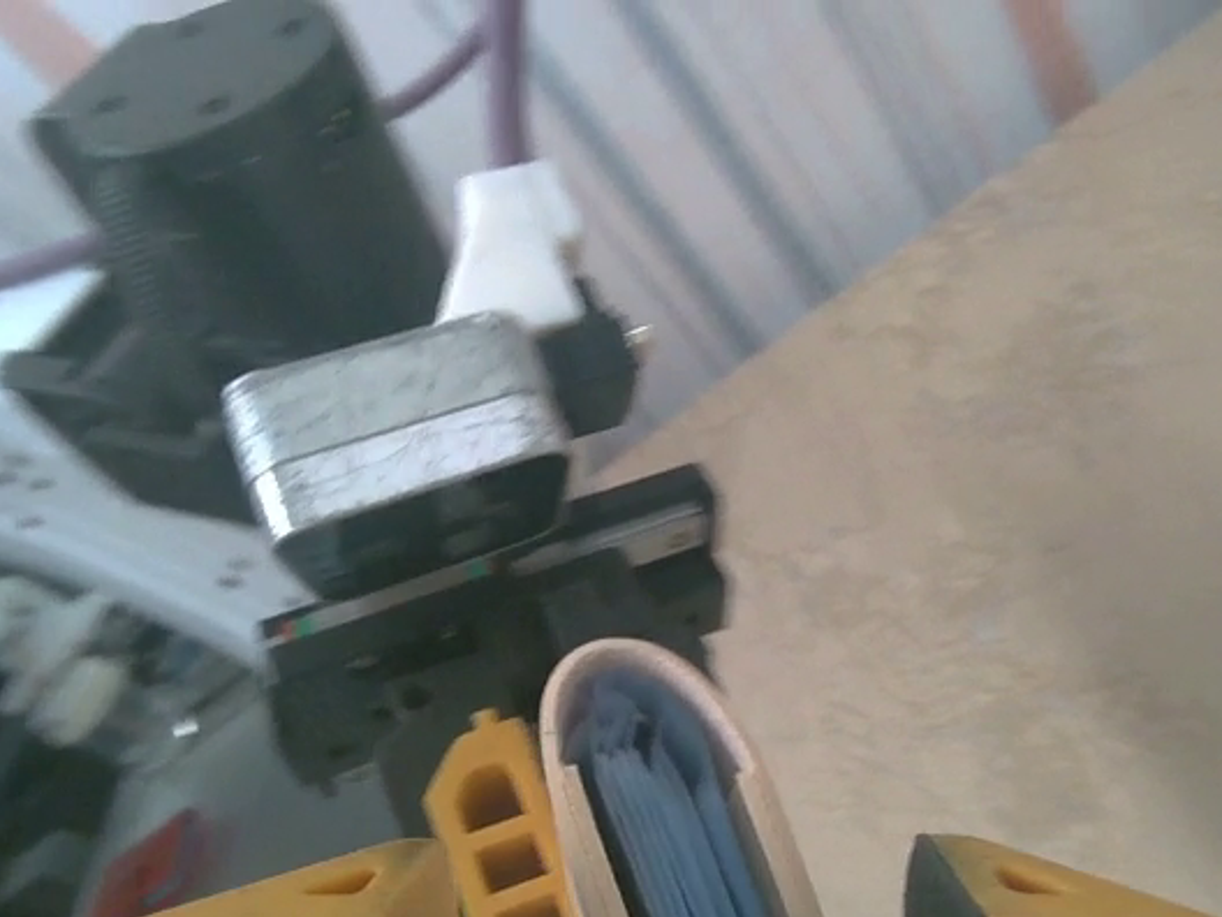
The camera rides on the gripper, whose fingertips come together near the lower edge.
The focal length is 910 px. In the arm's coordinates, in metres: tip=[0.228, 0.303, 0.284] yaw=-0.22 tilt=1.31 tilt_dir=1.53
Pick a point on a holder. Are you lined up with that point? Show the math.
Holder: at (616, 695)
Going straight down, the gripper lands at: (686, 879)
Error right in the picture: about -0.005 m
Error up in the picture: about 0.021 m
Picture right, in the arm's axes = (cos(yaw), sin(yaw)) = (cos(-0.22), sin(-0.22)) = (0.976, -0.218)
Picture up, in the arm's axes = (-sin(yaw), cos(yaw)) = (0.218, 0.976)
Move = error right * picture right + error up * picture up = -0.005 * (0.976, -0.218) + 0.021 * (0.218, 0.976) = (0.000, 0.022) m
New position = tip + move = (0.228, 0.303) + (0.000, 0.022) = (0.228, 0.325) m
Length of the move = sqrt(0.000^2 + 0.022^2) = 0.022 m
Lined up (within 0.02 m)? 0.022 >= 0.02, so no
